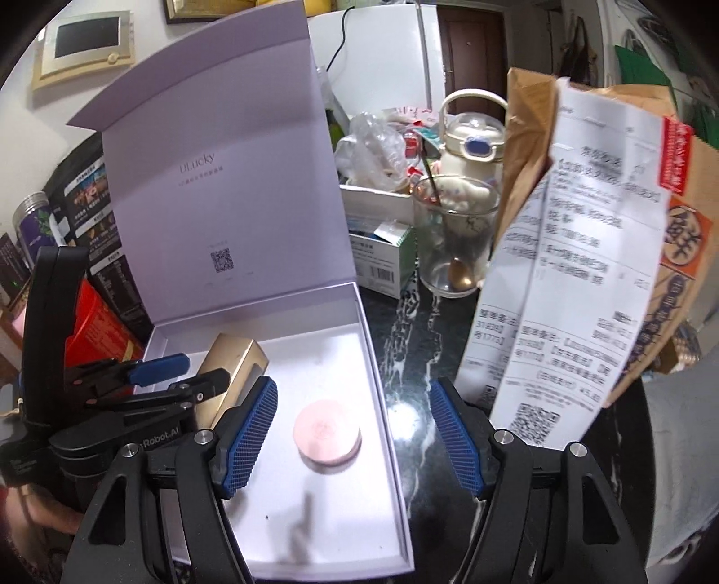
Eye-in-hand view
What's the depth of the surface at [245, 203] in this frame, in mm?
about 199 mm

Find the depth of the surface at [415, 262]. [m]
about 0.312 m

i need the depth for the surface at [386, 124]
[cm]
about 28.6 cm

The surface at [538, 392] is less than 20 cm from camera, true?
yes

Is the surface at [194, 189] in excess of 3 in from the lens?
yes

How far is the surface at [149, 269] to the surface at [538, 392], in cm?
about 33.4 cm

